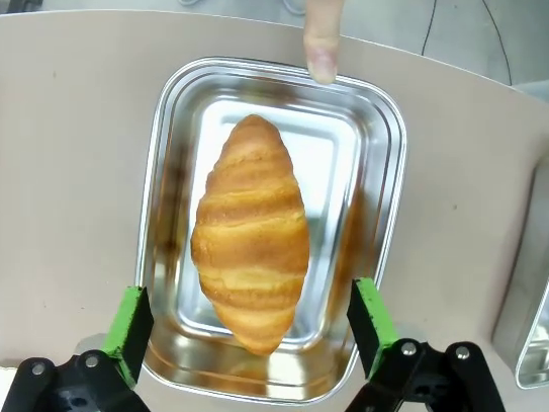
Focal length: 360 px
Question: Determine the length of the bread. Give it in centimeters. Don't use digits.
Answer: Twelve centimetres.

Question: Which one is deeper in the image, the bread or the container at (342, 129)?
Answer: The container.

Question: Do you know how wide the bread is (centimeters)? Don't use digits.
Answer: Six centimetres.

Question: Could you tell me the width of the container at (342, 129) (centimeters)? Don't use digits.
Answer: Thirteen centimetres.

